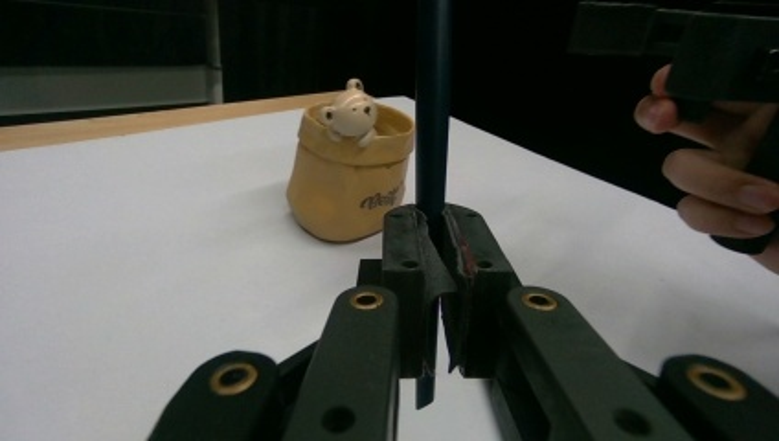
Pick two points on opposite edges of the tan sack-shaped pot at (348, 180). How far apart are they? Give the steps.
True span ≈ 7.4 cm
Edge pixels: (294, 161), (402, 181)
Span in the image = √((402 - 294)² + (181 - 161)²) = 110 px
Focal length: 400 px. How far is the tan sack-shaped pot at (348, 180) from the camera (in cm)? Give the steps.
Distance = focal length × true span / span in the image = 400 × 7.4 / 110 = 26.9 cm
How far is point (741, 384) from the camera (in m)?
0.06
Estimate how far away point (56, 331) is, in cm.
18.3
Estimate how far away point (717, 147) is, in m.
0.21
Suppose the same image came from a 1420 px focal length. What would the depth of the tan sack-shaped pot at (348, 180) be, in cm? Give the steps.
Distance = focal length × true span / span in the image = 1420 × 7.4 / 110 = 95.5 cm
